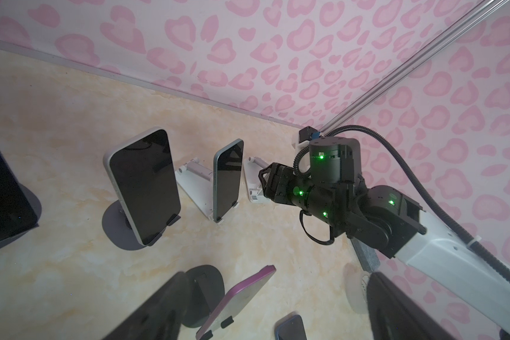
The phone at pixel (139, 164) is roughly seven centimetres across.
The distance between the lens and the white stand at pixel (253, 164) is fifty-four centimetres.
The distance of the white stand at pixel (253, 164) from the phone at pixel (139, 164) is about thirty-three centimetres.
